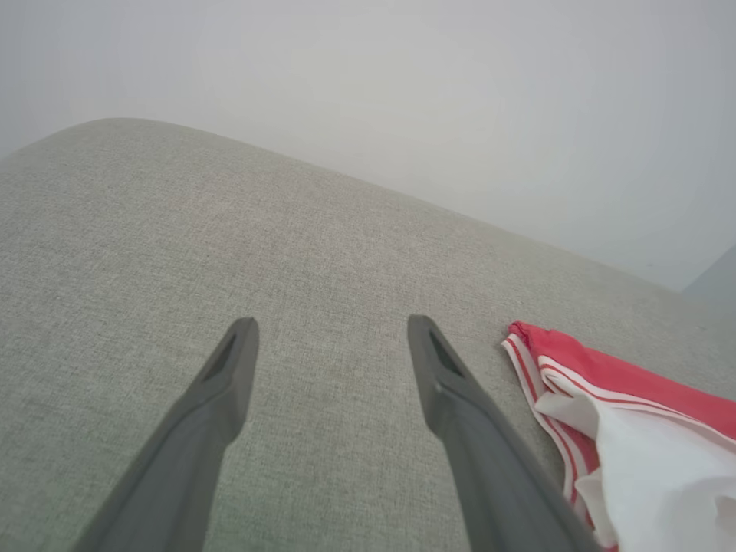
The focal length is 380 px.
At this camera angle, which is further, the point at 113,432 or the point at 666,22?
the point at 666,22

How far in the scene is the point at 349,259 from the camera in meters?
0.270

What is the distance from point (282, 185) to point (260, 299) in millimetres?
135

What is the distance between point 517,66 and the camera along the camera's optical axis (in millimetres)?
528

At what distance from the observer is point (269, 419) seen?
178 millimetres

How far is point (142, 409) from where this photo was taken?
163mm

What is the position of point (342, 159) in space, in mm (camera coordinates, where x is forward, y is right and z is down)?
(606, -42, -190)

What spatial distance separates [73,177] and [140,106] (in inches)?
13.95

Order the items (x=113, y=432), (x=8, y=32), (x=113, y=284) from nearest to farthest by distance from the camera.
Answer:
(x=113, y=432)
(x=113, y=284)
(x=8, y=32)

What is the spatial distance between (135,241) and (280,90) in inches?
15.60

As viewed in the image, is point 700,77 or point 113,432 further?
point 700,77

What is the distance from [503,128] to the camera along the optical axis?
583 millimetres

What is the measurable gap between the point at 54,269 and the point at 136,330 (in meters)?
0.069

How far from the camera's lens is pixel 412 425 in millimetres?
197

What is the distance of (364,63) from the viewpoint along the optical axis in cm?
52.0

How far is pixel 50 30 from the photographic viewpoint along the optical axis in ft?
1.551

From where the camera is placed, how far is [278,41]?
49.9 cm

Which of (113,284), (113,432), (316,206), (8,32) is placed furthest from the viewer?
(8,32)

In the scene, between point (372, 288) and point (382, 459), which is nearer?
point (382, 459)

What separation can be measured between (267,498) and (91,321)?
0.127m

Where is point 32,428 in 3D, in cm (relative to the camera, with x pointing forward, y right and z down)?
(14.5, -14.1, 6.5)

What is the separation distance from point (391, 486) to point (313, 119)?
524mm

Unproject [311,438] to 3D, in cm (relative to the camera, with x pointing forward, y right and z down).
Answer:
(17.8, -2.7, 7.7)
